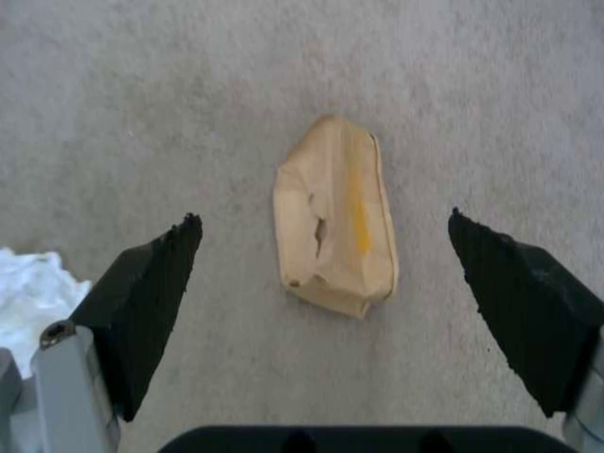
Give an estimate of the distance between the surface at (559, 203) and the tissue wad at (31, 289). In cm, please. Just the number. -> 65.5
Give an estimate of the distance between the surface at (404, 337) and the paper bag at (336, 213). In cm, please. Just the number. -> 14.2
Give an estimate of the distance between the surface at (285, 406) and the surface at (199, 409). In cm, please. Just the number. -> 8.6
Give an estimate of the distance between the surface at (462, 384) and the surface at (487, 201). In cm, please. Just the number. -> 19.2
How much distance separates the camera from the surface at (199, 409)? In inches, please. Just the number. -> 11.8
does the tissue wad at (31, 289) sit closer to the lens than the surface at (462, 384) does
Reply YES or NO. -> YES.
